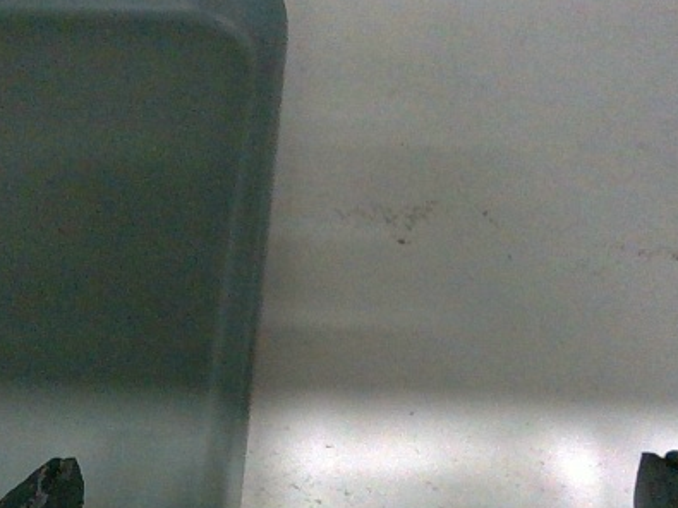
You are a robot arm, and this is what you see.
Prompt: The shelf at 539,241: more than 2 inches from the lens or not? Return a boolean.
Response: true

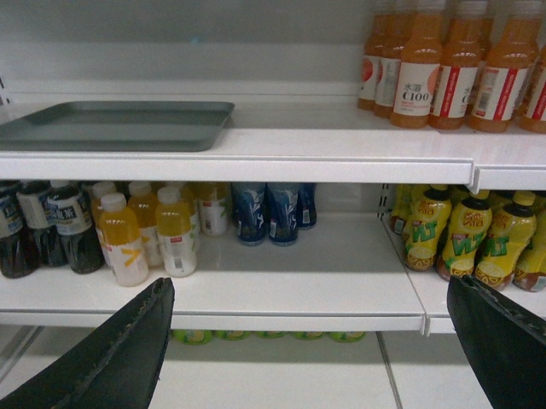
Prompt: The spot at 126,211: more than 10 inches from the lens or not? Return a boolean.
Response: true

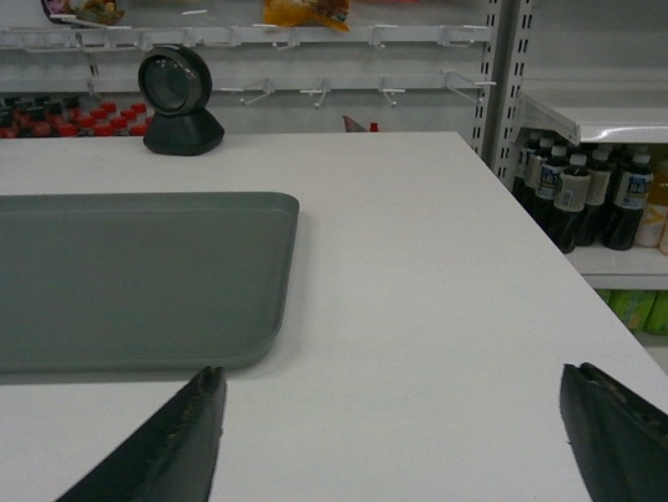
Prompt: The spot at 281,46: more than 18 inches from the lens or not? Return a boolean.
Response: true

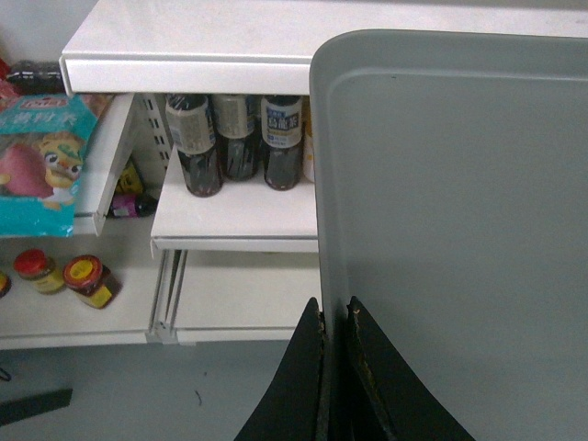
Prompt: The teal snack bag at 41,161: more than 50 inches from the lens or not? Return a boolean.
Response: false

